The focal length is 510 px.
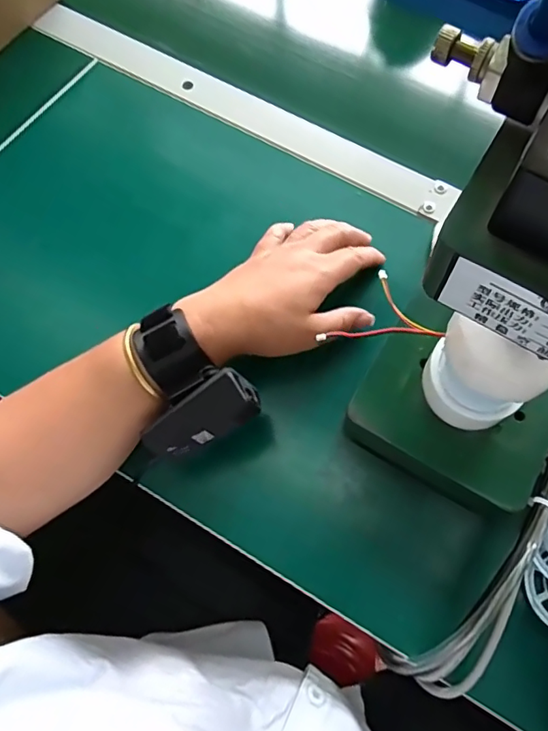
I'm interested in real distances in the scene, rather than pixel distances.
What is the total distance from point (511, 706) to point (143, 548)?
1.132ft

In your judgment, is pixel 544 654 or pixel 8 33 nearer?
pixel 544 654

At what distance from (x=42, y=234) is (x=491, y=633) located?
534mm

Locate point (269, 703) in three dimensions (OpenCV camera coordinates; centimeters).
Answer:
(0.0, 20.5, 33.3)

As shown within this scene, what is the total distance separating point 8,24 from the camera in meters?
0.50

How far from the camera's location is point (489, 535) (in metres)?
0.34

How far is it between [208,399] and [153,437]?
0.04 m

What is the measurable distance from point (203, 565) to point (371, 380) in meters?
0.31

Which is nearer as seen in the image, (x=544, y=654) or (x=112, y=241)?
(x=544, y=654)

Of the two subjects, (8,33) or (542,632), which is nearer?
(542,632)

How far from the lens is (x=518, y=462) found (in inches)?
12.04

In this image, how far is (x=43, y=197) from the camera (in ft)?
1.76

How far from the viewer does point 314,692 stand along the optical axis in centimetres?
34.3

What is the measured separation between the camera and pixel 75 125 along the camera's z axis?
0.52 meters

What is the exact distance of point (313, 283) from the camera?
1.118 feet

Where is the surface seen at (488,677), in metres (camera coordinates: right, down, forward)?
(0.137, 0.194, 0.320)

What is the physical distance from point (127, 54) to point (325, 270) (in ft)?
1.18

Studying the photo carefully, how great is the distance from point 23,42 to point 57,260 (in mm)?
218

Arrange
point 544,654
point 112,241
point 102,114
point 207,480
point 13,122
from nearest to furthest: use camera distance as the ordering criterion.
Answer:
point 544,654 → point 207,480 → point 13,122 → point 102,114 → point 112,241

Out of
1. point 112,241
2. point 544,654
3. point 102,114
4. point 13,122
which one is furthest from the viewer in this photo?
point 112,241

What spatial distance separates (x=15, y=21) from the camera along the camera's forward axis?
0.51 meters

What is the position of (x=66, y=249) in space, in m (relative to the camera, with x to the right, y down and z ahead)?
(-0.221, -0.130, 0.579)

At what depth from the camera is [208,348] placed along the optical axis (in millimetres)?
324
